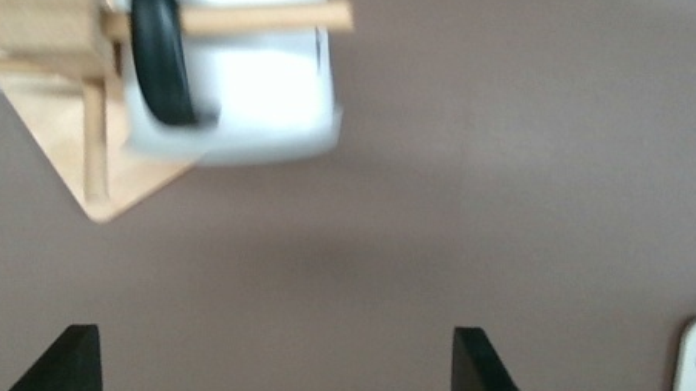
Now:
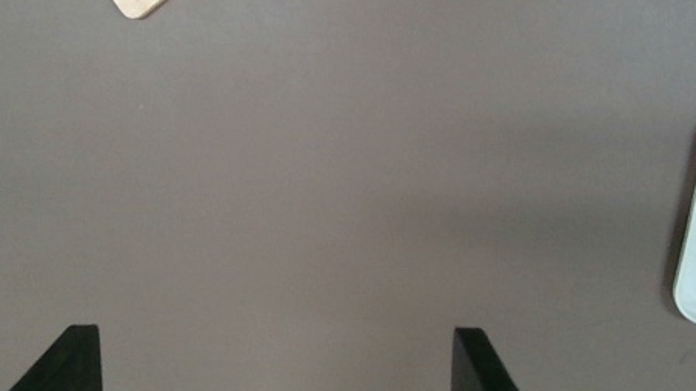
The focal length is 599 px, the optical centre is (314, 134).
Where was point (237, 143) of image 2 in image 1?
[219, 371]
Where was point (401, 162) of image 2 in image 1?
[405, 383]
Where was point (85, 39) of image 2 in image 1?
[22, 241]
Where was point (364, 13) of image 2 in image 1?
[373, 218]
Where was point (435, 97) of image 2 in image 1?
[442, 310]
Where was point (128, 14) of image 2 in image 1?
[92, 216]
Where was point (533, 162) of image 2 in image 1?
[534, 374]
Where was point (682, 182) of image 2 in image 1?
[661, 385]
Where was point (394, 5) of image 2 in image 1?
[405, 210]
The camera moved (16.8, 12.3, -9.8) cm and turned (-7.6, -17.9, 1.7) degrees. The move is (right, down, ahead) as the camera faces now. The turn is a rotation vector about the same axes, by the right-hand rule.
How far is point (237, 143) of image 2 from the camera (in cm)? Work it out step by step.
In image 1: (219, 371)
Lens distortion: small
Corrected for the turn = (219, 371) rotated by (7.6, 17.9, -1.7) degrees = (414, 283)
Disparity in x = 414 - 237 = 177 px
Pixels from centre = 414 - 314 = 100 px
Depth = (focal length × move right - pixels from centre × move ahead) / disparity = (599 × 16.8 - 100 × (-9.8)) / 177 = (10063.2 - (-980)) / 177 = 11043.2 / 177 = 62.4 cm
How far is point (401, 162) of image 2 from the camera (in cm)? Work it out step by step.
In image 1: (405, 383)
Lens distortion: small
Corrected for the turn = (405, 383) rotated by (7.6, 17.9, -1.7) degrees = (611, 308)
Disparity in x = 611 - 401 = 210 px
Pixels from centre = 611 - 314 = 297 px
Depth = (focal length × move right - pixels from centre × move ahead) / disparity = (599 × 16.8 - 297 × (-9.8)) / 210 = (10063.2 - (-2910.6)) / 210 = 12973.8 / 210 = 61.8 cm
